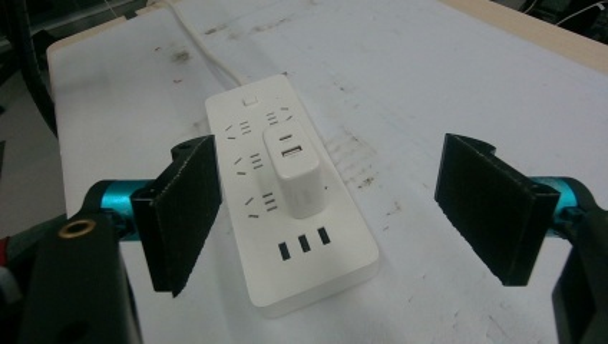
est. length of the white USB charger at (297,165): 6.5 cm
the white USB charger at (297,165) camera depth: 18.5 cm
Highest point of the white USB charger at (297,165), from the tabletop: 7.9 cm
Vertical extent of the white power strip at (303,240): 7.8 cm
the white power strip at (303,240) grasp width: 8.4 cm
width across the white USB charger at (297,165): 2.7 cm
